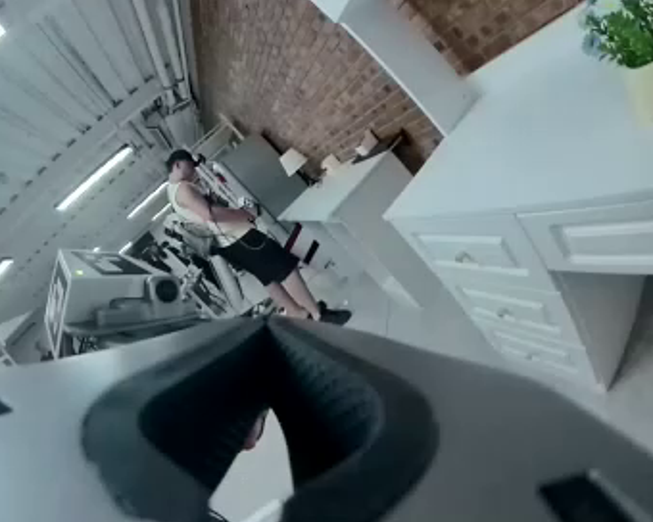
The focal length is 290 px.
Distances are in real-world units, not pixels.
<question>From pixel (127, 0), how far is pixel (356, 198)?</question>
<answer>Roughly 7.6 ft</answer>
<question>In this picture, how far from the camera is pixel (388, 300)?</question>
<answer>Roughly 6.4 ft</answer>
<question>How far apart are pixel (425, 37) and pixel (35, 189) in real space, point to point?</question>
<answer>Roughly 12.7 ft</answer>
